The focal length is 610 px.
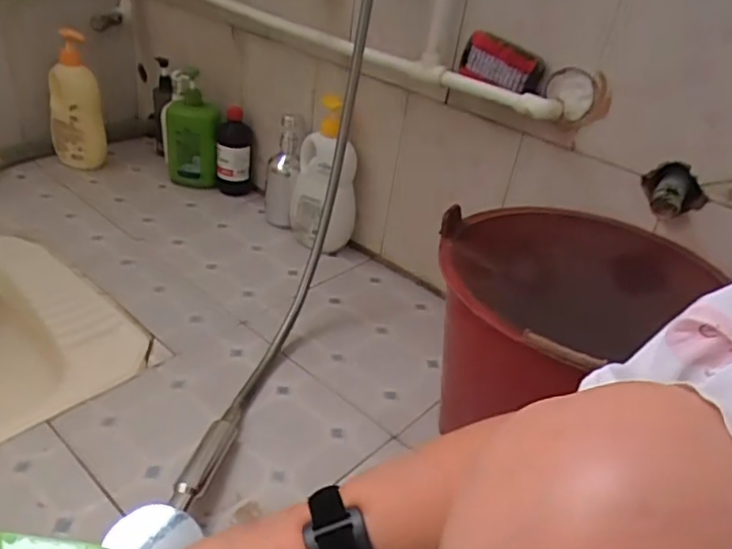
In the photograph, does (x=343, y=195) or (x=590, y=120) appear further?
(x=343, y=195)

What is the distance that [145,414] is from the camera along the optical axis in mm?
747

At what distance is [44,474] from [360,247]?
632 millimetres

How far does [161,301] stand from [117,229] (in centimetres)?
24.3

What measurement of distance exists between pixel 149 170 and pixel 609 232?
91.3cm

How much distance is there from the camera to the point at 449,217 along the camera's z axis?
71.3cm

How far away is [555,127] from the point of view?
77.9cm

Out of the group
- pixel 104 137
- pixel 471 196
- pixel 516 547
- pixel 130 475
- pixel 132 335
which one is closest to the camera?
pixel 516 547

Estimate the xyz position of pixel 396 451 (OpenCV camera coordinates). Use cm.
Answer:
(3.6, 21.7, 75.6)

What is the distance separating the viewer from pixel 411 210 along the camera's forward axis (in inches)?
42.83

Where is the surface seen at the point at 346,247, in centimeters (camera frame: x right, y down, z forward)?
(-3.7, -5.0, 111.9)

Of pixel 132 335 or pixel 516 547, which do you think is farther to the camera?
pixel 132 335

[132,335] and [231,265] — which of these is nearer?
[132,335]

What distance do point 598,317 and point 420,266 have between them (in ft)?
1.157

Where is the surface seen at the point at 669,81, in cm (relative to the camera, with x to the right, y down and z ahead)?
(31.4, -20.0, 65.6)

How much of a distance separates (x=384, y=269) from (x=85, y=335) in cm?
49.7

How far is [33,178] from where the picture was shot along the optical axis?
1180mm

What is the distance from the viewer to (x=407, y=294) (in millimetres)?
1038

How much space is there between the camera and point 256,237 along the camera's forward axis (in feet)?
3.655

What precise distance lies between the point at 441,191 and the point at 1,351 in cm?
81.1

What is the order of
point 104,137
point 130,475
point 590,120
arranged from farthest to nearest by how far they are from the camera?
point 104,137
point 590,120
point 130,475

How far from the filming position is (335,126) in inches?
39.01

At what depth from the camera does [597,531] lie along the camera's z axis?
0.605 ft
